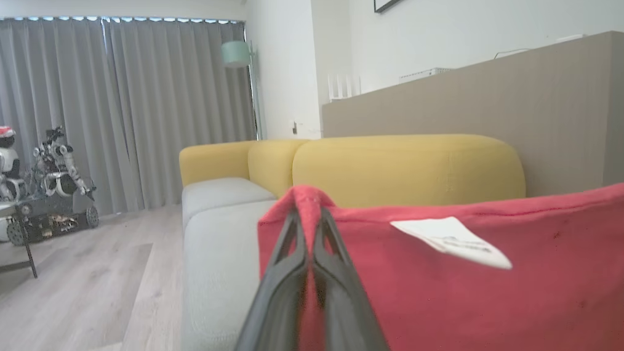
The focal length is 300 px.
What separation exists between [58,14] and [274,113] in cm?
243.8

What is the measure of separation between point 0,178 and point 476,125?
12.206ft

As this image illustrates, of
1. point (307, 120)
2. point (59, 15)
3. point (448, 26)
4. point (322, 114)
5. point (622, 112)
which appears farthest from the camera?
point (59, 15)

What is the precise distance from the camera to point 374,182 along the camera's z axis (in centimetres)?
97.3

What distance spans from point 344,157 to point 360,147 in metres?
0.088

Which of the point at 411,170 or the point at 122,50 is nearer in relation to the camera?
the point at 411,170

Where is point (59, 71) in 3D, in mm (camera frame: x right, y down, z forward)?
(-2618, -1087, 3040)

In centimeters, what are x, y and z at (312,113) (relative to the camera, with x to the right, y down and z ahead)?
(0.3, -43.6, 215.4)

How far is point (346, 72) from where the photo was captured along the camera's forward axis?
208.1 cm

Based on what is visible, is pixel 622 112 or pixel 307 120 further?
pixel 307 120

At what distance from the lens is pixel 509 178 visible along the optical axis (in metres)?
0.773

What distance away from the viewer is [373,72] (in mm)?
1922

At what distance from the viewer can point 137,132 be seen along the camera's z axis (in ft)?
11.042

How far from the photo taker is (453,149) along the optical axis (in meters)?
0.755

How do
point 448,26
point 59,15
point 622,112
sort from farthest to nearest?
point 59,15 → point 448,26 → point 622,112

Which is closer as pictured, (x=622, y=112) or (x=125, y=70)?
(x=622, y=112)

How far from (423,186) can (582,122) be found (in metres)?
0.398

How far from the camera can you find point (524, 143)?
0.842 m

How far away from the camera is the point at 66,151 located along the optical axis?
8.962 ft

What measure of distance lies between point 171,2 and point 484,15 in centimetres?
341.0

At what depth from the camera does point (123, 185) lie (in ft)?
10.940

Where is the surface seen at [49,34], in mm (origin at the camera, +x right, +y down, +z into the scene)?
(-2683, -1445, 2988)

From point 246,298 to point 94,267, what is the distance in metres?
1.684
